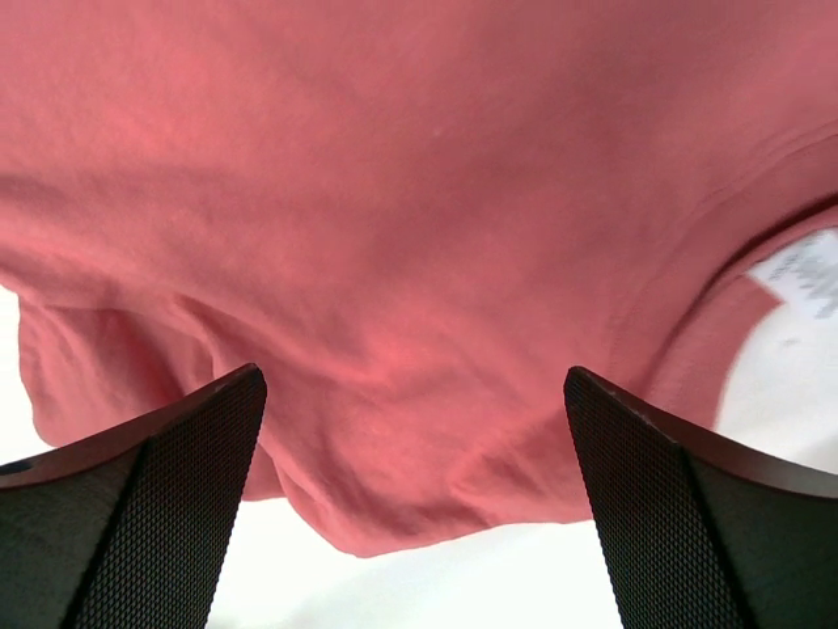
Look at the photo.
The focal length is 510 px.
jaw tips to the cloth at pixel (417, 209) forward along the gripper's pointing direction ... 0.064 m.
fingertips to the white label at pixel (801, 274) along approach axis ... 0.043 m.
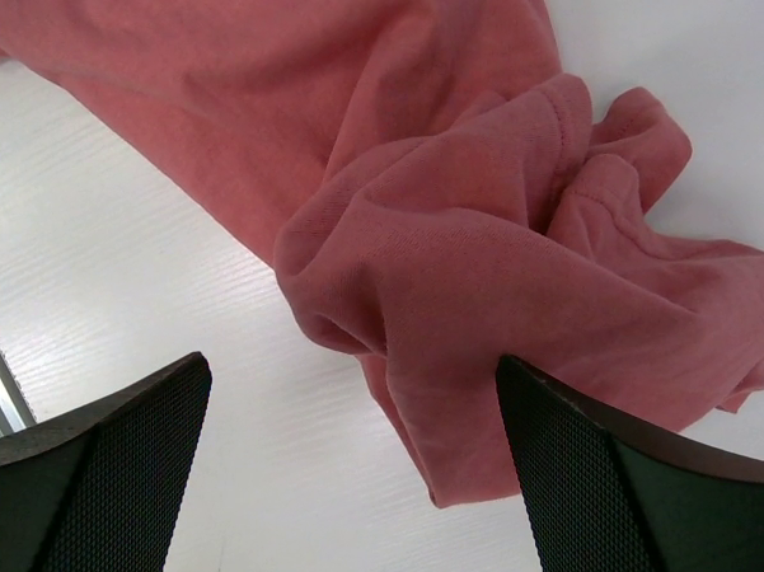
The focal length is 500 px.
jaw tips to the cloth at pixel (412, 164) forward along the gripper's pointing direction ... 0.042 m.
